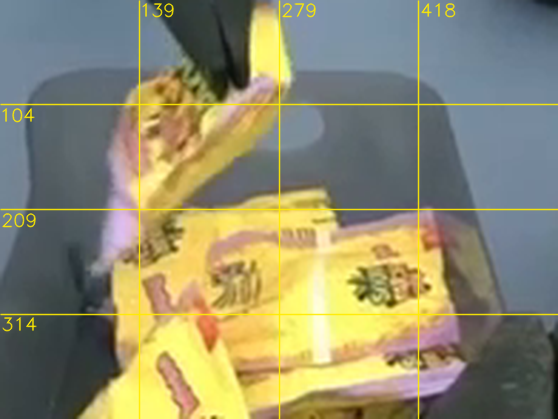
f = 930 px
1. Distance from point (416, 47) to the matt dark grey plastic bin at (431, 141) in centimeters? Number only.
22.1
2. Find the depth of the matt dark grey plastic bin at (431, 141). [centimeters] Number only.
32.3
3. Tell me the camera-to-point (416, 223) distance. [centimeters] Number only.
29.8
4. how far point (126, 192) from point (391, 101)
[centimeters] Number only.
10.2
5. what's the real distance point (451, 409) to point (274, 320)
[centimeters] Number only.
19.9
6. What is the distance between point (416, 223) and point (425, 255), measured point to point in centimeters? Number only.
1.6
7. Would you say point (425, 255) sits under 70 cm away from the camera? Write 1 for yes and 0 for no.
1
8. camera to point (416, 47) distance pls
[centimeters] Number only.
53.1
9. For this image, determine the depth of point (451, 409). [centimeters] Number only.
7.8
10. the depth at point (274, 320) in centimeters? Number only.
27.6
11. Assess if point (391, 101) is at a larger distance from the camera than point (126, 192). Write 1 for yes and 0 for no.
1
